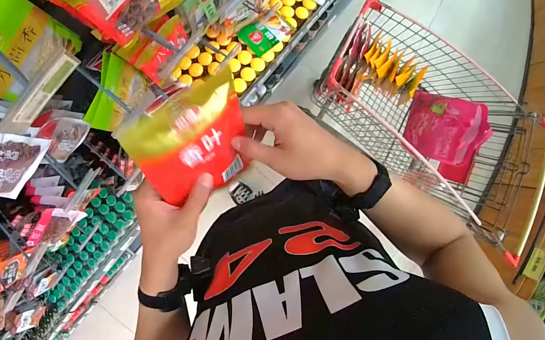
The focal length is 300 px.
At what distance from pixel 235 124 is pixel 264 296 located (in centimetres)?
19.0

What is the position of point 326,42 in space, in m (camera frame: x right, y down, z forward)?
(0.303, -0.628, 1.383)

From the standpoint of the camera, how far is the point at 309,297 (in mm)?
266

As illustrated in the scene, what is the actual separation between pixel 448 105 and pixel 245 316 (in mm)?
985

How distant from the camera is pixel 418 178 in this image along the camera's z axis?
96.2 centimetres

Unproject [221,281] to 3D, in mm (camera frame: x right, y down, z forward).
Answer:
(-58, 138, 346)

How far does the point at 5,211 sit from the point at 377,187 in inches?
28.45

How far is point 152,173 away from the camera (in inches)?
11.10

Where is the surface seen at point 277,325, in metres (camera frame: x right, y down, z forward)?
(0.012, 0.138, 0.243)

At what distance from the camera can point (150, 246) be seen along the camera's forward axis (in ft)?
1.032

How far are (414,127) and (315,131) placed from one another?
831 mm

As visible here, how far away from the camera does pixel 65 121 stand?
1.676ft

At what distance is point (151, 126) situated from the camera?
26.1cm

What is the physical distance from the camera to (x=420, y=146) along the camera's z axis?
95.6cm

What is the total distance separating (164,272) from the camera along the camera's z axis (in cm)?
32.6

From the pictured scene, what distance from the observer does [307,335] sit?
219 mm
